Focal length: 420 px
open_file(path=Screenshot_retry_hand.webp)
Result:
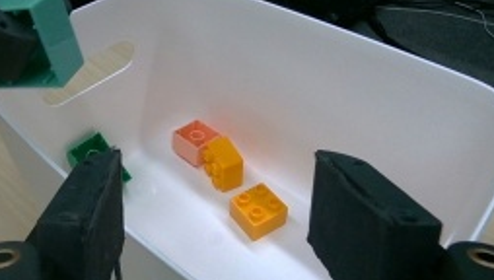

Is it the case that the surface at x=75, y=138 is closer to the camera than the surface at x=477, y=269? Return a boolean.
False
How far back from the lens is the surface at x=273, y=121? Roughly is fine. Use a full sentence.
From where the picture was taken, the surface at x=273, y=121 is about 34cm away.
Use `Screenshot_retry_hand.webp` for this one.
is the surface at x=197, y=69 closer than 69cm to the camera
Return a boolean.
True
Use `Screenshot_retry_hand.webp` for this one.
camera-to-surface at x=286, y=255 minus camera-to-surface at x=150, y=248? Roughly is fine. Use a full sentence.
The surface at x=286, y=255 is more remote from the camera than the surface at x=150, y=248 by 17cm.
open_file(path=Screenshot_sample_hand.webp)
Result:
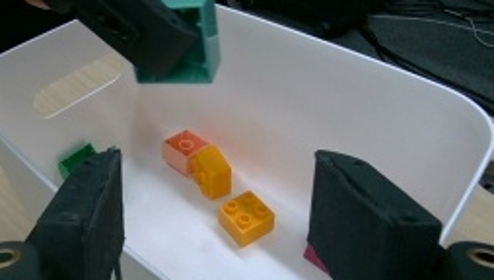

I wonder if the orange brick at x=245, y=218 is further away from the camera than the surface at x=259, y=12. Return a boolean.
False
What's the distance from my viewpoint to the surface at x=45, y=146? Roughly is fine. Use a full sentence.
The surface at x=45, y=146 has a depth from the camera of 31cm.
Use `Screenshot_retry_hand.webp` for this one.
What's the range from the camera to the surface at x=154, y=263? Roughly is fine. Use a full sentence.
The surface at x=154, y=263 has a depth from the camera of 15cm.
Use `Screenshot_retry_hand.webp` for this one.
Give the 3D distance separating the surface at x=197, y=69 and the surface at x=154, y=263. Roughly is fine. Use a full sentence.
The real-world distance between the surface at x=197, y=69 and the surface at x=154, y=263 is approximately 23cm.
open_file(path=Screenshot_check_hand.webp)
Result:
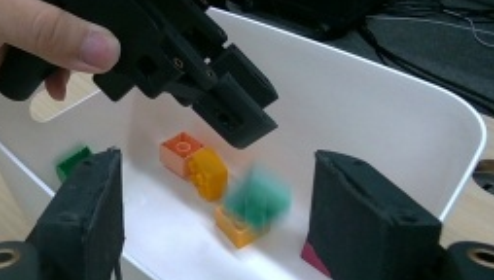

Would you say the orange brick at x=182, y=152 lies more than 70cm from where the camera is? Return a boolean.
False
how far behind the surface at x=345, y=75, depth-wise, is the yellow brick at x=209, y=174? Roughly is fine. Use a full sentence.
The camera's distance to the yellow brick at x=209, y=174 is greater than its distance to the surface at x=345, y=75 by 7cm.
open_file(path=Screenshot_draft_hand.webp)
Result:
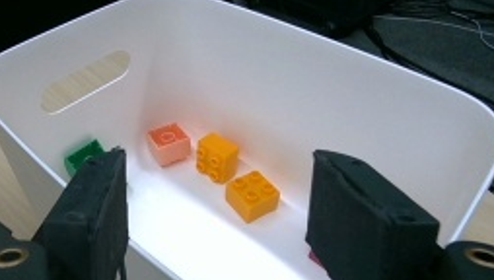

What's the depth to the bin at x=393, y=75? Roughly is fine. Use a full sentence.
The bin at x=393, y=75 appears at a camera distance of 26cm.
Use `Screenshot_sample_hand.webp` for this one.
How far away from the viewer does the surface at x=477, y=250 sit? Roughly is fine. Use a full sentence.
Seen from the camera, the surface at x=477, y=250 lies at a depth of 7cm.
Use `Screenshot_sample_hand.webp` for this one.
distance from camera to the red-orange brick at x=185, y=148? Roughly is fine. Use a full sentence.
From the lens, the red-orange brick at x=185, y=148 is about 37cm away.
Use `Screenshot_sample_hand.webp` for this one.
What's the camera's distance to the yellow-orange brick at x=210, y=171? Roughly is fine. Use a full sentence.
The distance from the camera to the yellow-orange brick at x=210, y=171 comes out to 34cm.
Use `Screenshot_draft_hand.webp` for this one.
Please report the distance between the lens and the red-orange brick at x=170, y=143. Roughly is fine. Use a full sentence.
The red-orange brick at x=170, y=143 appears at a camera distance of 37cm.
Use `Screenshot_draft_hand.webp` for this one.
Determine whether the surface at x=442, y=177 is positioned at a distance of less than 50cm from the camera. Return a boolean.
True
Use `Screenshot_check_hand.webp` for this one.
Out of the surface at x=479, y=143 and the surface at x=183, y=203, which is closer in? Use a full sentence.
Out of the surface at x=479, y=143 and the surface at x=183, y=203, closest to the camera is the surface at x=479, y=143.
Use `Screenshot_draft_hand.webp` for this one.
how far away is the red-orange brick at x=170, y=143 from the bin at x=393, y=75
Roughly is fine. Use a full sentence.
As the crow flies, the bin at x=393, y=75 to the red-orange brick at x=170, y=143 is 19cm.
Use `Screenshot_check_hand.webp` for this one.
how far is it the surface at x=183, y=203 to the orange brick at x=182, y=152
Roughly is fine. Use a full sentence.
The actual distance between the surface at x=183, y=203 and the orange brick at x=182, y=152 is close to 4cm.
